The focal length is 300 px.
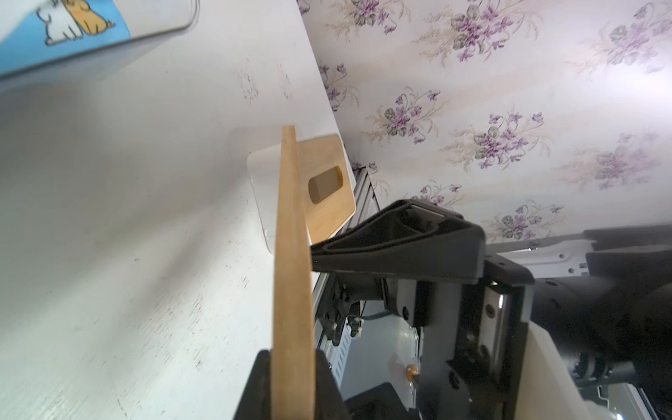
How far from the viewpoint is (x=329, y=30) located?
2.121ft

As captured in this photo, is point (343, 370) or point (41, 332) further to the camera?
point (343, 370)

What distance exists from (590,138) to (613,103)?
68 millimetres

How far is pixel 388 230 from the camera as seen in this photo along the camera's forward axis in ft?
0.573

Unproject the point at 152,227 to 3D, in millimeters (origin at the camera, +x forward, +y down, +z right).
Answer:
(218, 13, -142)

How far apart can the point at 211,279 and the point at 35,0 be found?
22.4 cm

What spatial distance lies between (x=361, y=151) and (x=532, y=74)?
363 mm

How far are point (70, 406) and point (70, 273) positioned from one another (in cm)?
7.0

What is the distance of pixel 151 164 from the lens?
222 mm

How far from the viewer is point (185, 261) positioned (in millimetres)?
244

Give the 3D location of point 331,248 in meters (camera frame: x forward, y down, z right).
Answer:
(0.161, 0.019, -0.003)

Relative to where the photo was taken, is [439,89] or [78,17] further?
[439,89]

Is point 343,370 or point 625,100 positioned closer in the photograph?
point 343,370

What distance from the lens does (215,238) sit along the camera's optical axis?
0.279m

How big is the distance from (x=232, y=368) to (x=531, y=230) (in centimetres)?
77.6

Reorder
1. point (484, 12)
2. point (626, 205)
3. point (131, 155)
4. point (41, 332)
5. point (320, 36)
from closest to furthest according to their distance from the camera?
point (41, 332), point (131, 155), point (484, 12), point (320, 36), point (626, 205)

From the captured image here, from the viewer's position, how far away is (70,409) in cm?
16.0

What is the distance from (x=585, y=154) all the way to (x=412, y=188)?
1.109 feet

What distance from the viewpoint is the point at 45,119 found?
0.159 meters

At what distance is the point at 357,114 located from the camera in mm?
728

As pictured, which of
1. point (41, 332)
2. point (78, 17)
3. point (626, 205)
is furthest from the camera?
point (626, 205)

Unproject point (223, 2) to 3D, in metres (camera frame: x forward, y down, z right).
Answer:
(0.333, -0.231, -0.133)

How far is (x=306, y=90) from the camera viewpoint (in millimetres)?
520
